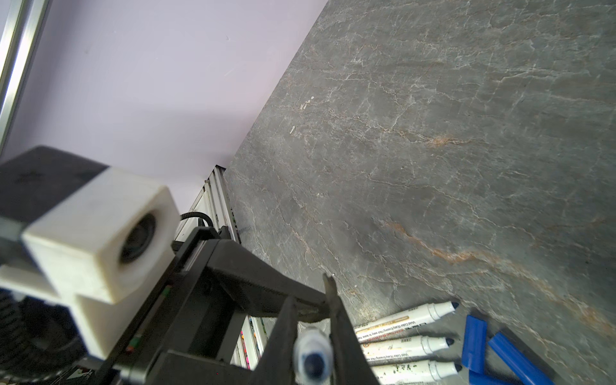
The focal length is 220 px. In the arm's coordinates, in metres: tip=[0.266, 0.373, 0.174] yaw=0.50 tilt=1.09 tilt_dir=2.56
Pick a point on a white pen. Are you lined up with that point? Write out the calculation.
White pen: pixel (426, 313)
Spot straight below the gripper: (423, 299)
Gap right in the image ≈ 0.005 m
Gap up in the image ≈ -0.010 m
Image right, in the arm's axes = (cos(yaw), sin(yaw)) = (cos(0.50), sin(0.50)) = (0.878, 0.479)
Image up, in the arm's axes = (-sin(yaw), cos(yaw)) = (-0.479, 0.878)
Move = gap right × image right + gap up × image up = 0.005 × (0.878, 0.479) + (-0.010) × (-0.479, 0.878) = (0.009, -0.006) m
New position = tip + move = (0.266, 0.373) + (0.009, -0.006) = (0.275, 0.367) m
Length of the move = √(0.009² + (-0.006)²) = 0.011 m
Lined up (within 0.02 m)? 0.011 < 0.02, so yes
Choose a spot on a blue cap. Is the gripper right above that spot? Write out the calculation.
Blue cap: pixel (529, 373)
Spot straight below the gripper: (423, 299)
Gap right in the image ≈ 0.062 m
Gap up in the image ≈ -0.042 m
Image right, in the arm's axes = (cos(yaw), sin(yaw)) = (cos(0.50), sin(0.50)) = (0.878, 0.479)
Image up, in the arm's axes = (-sin(yaw), cos(yaw)) = (-0.479, 0.878)
Move = gap right × image right + gap up × image up = 0.062 × (0.878, 0.479) + (-0.042) × (-0.479, 0.878) = (0.075, -0.007) m
New position = tip + move = (0.266, 0.373) + (0.075, -0.007) = (0.341, 0.366) m
Length of the move = √(0.075² + (-0.007)²) = 0.075 m
Lined up (within 0.02 m)? 0.075 ≥ 0.02, so no
